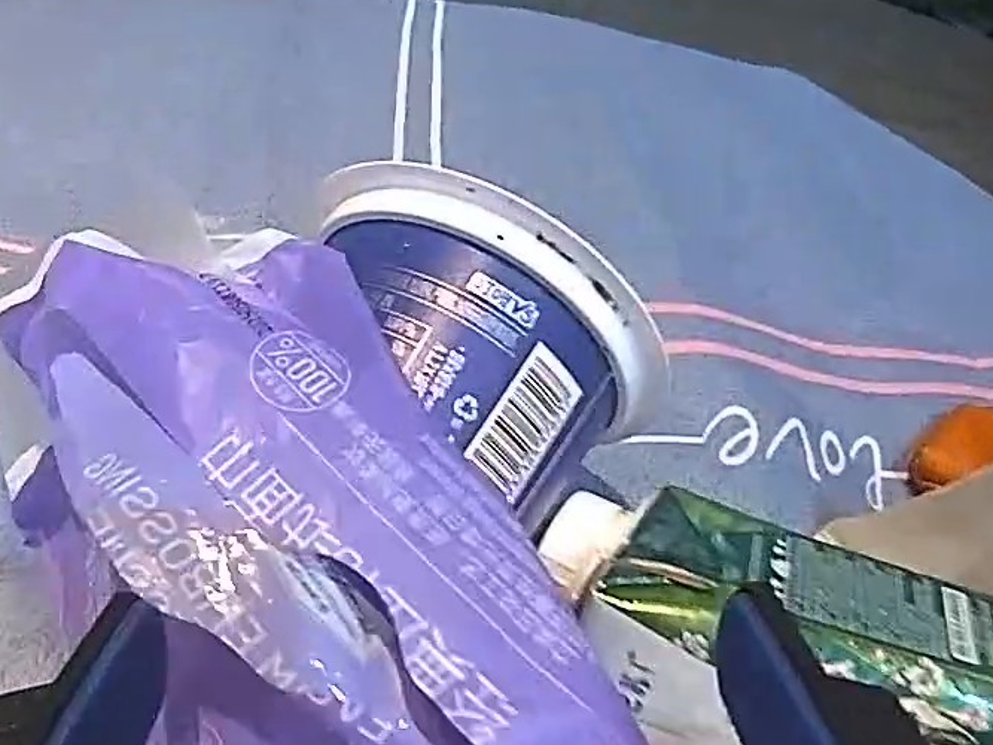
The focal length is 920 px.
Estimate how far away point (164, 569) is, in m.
0.12
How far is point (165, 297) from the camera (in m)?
0.14
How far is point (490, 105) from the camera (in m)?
0.35
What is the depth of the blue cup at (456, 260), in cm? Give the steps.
Real size ≈ 7.3 cm
Edges: (373, 162), (607, 440)
Size in pixels = sqrt((607 - 373)^2 + (440 - 162)^2) = 363 px
Distance = focal length * real size / size in pixels = 920 * 7.3 / 363 = 18.5 cm
